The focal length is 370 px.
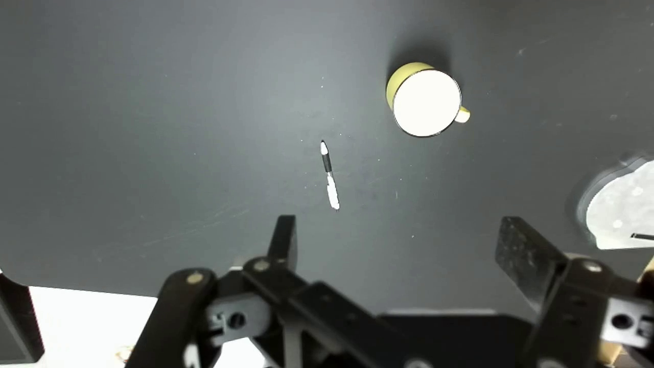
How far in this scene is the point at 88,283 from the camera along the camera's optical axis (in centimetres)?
75.8

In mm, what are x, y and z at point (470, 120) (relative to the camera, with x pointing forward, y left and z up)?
(622, -235, 108)

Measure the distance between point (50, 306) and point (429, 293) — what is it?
31.32 inches

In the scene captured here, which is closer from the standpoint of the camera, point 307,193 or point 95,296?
point 307,193

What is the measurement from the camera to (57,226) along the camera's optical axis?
69.0 cm

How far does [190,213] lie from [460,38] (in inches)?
21.23

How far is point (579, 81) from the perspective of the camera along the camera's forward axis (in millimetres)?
598

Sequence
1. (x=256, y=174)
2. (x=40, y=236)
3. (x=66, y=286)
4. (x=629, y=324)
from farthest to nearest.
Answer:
(x=66, y=286) > (x=40, y=236) > (x=256, y=174) > (x=629, y=324)

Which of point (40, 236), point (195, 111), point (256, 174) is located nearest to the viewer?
point (195, 111)

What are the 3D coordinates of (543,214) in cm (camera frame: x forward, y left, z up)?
(71.5, -40.9, -5.4)

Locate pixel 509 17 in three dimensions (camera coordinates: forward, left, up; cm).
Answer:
(55.0, -26.5, 24.8)

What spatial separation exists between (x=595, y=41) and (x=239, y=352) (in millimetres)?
914

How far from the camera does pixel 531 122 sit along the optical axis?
2.061ft

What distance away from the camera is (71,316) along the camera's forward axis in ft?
2.619

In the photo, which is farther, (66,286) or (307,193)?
(66,286)

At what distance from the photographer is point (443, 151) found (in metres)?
0.646

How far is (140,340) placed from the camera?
8.5 cm

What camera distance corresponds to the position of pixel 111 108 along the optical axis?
1.938 ft

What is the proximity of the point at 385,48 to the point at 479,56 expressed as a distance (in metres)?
0.146

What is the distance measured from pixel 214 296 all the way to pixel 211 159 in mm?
561

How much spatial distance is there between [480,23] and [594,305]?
55.7cm

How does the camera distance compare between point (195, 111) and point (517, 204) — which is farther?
point (517, 204)

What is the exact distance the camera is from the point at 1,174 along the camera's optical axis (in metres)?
0.636
